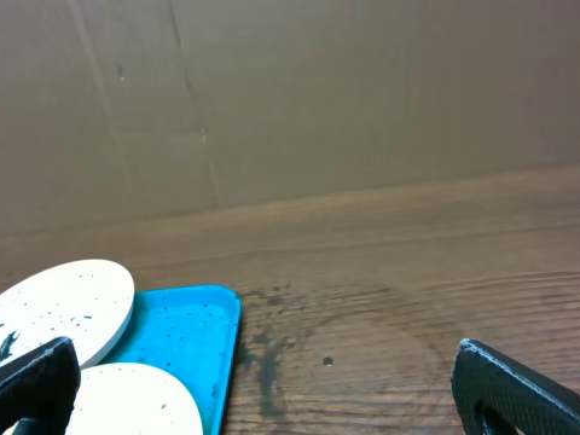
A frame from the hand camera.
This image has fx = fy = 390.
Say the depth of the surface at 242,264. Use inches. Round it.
19in
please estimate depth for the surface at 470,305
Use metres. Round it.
0.36m
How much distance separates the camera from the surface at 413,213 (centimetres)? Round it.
53cm
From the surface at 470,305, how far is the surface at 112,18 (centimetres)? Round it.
57cm
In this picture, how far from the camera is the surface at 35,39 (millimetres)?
543mm
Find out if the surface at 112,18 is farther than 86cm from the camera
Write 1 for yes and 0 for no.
0
